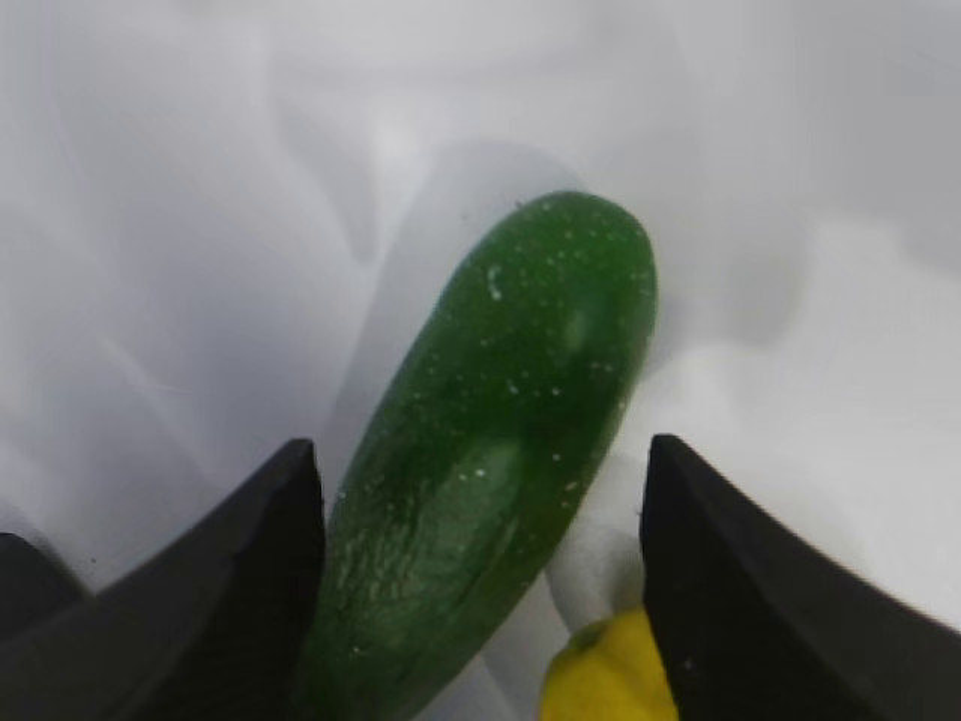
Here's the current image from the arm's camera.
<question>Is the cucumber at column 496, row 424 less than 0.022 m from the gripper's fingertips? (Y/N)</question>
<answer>Y</answer>
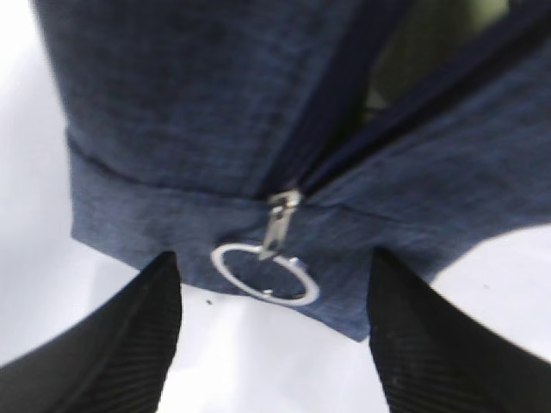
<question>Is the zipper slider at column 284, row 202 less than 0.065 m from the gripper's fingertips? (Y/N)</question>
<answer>Y</answer>
